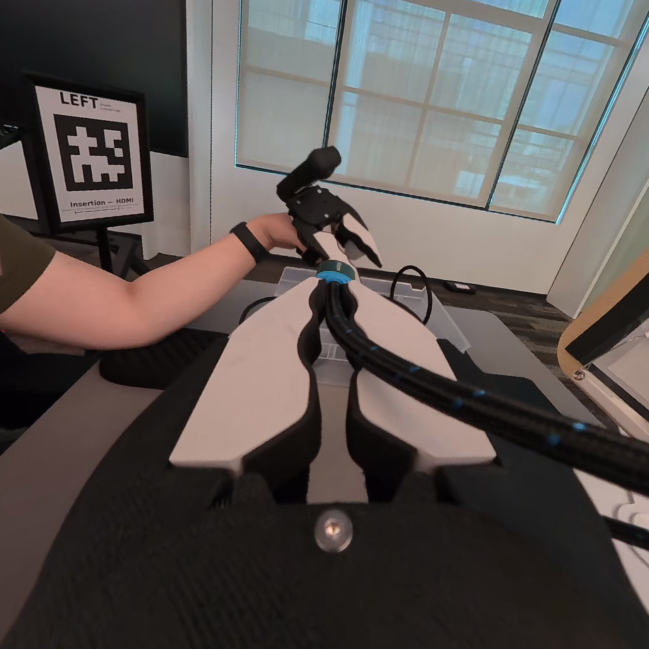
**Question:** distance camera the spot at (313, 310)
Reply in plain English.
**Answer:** Its depth is about 0.11 m.

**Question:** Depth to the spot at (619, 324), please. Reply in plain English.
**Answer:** Roughly 0.35 m.

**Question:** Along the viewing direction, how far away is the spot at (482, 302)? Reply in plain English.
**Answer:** The spot at (482, 302) sits about 2.94 m away.

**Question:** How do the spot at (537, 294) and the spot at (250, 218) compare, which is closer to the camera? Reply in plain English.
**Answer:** Pretty sure it's the spot at (250, 218).

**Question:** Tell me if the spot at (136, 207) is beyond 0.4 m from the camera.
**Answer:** Yep.

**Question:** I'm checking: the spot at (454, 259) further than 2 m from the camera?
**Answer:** Yep.

